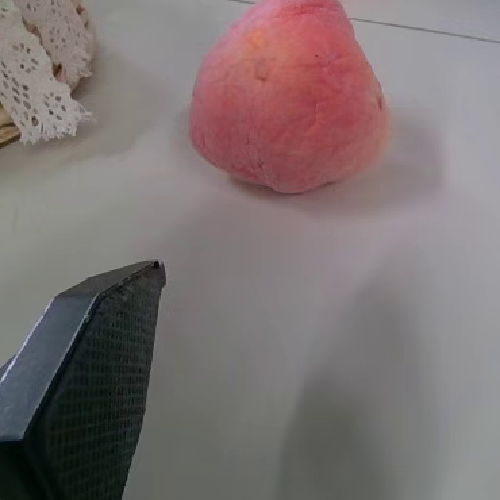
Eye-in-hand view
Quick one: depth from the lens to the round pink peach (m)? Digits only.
0.160
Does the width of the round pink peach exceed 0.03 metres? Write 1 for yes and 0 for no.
1
